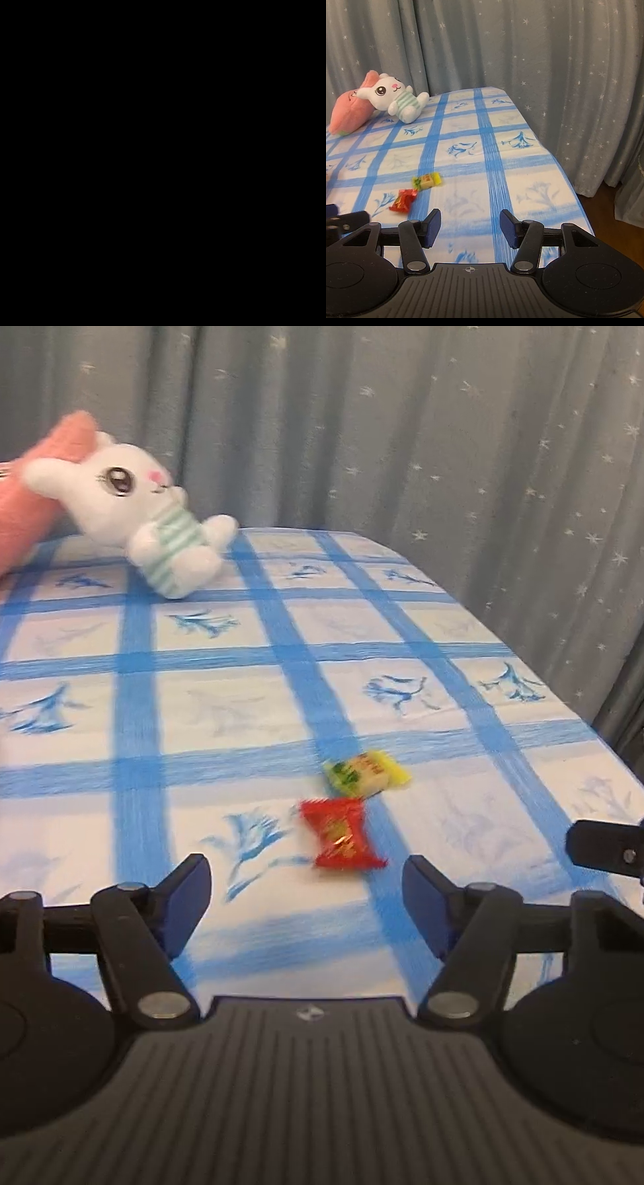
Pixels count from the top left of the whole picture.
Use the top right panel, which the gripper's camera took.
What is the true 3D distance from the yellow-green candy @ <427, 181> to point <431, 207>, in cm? ~4.5 centimetres
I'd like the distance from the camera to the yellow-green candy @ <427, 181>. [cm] ~27.3 centimetres
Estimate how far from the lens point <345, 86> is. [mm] ~584 millimetres
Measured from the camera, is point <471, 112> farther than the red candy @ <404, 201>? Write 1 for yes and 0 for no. 1
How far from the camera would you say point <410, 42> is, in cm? ~53.0 centimetres
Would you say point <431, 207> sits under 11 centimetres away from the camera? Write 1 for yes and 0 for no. 0
